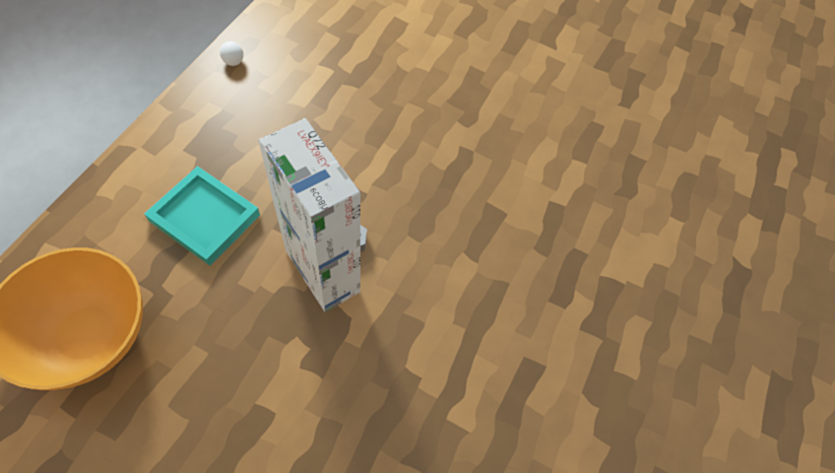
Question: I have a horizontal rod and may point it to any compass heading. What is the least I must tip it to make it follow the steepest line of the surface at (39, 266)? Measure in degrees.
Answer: Approx. 78 degrees.

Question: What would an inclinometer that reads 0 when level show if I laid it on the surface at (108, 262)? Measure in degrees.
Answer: Approx. 75 degrees.

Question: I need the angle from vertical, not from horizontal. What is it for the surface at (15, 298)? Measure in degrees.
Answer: Approx. 21 degrees.

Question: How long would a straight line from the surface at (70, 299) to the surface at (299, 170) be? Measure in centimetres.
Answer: Approx. 31 centimetres.

